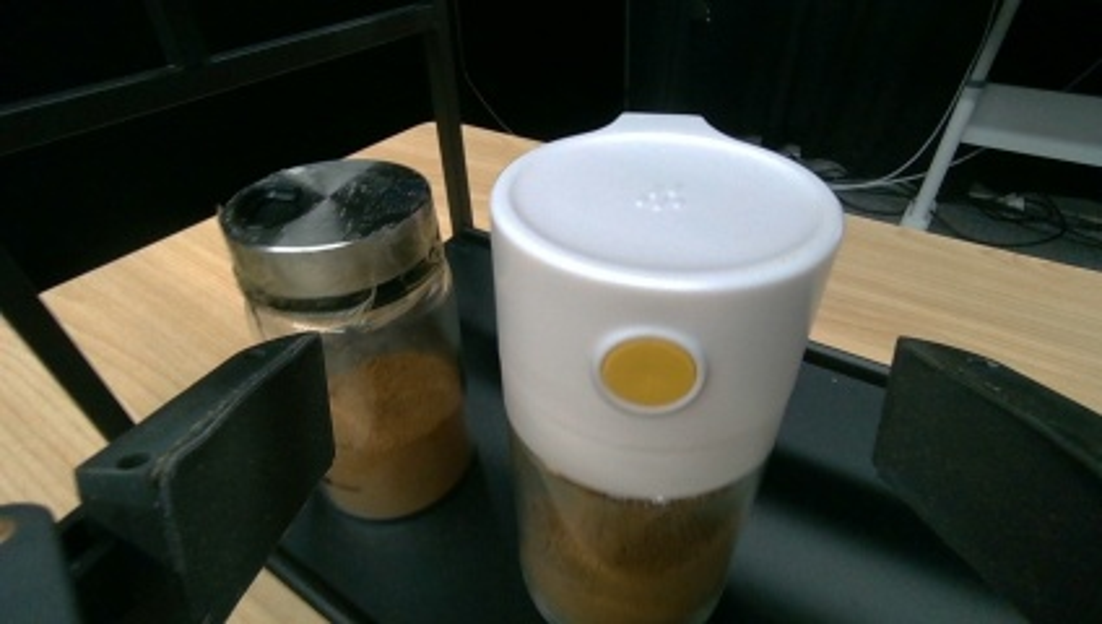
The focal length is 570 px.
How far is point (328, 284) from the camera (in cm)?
14.0
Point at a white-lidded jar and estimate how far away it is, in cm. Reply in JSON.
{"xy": [666, 230], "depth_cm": 8.9}
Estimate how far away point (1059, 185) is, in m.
1.489
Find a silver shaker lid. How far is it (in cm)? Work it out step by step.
Location: (331, 227)
Endpoints: (231, 250), (431, 207)
Span in pixels = sqrt((431 - 231)^2 + (250 - 207)^2) = 205 px
Actual span: about 5.1 cm
Distance = focal length * actual span / span in pixels = 570 * 5.1 / 205 = 14.2 cm
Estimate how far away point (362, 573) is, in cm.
18.0
